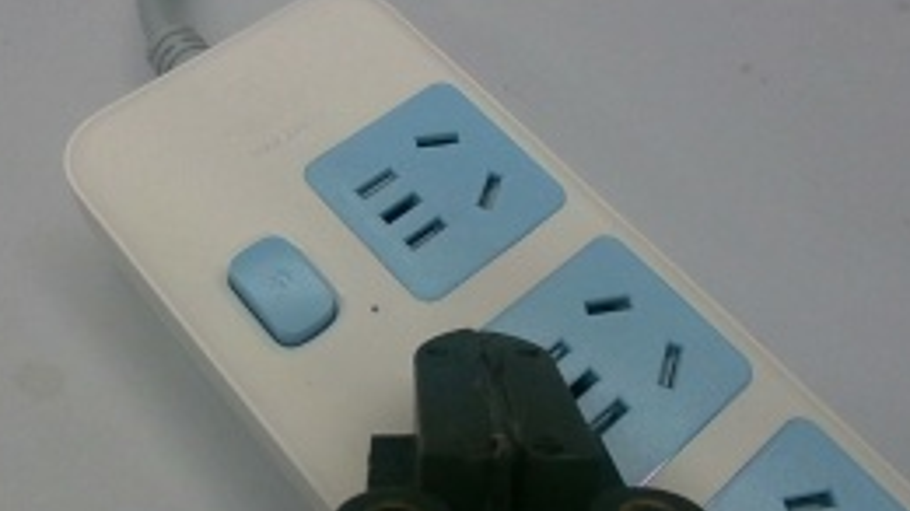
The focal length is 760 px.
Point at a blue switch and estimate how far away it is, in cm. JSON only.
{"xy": [278, 281], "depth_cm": 12.1}
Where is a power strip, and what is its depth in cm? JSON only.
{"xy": [334, 208], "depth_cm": 12.8}
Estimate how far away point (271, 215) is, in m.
0.13
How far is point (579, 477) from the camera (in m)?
0.07
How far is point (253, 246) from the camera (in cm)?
12.3
